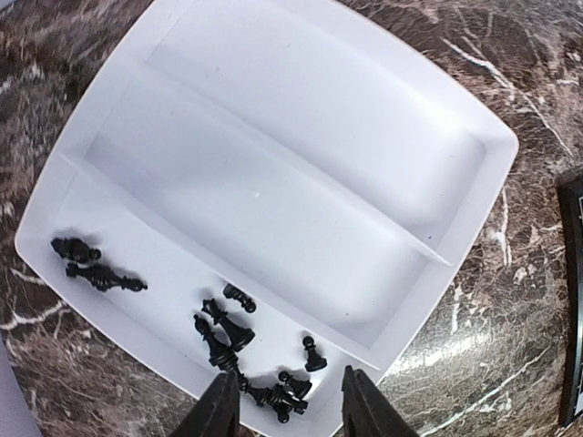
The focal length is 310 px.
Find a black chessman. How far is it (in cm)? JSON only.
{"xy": [240, 336], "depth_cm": 19.6}
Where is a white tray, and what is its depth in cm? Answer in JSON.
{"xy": [270, 147], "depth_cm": 20.4}
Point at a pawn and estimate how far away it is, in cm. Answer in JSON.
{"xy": [316, 363], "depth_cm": 19.6}
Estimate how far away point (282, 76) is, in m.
0.202
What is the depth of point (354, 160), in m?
0.204
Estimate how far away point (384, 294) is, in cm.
20.7
